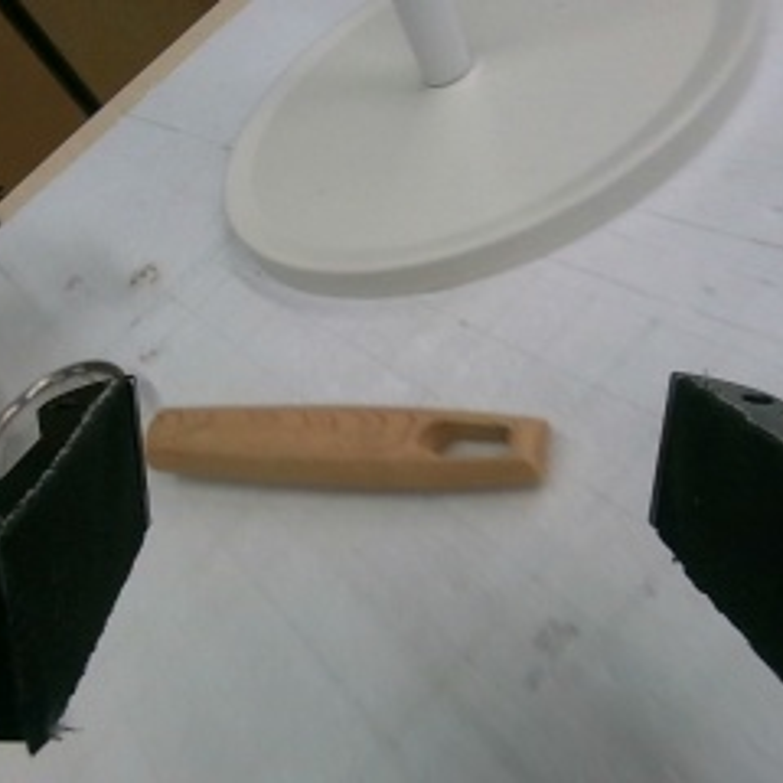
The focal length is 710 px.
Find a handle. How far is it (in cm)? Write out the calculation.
Position in the image: (347, 445)
Opposite edges: (349, 406), (349, 491)
Size in the image = 491 - 406 = 85 px
Physical size ~ 2.2 cm
Distance = focal length * physical size / size in the image = 710 * 2.2 / 85 = 18.4 cm
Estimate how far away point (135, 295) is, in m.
0.314
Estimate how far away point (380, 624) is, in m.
0.168
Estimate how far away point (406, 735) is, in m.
0.150
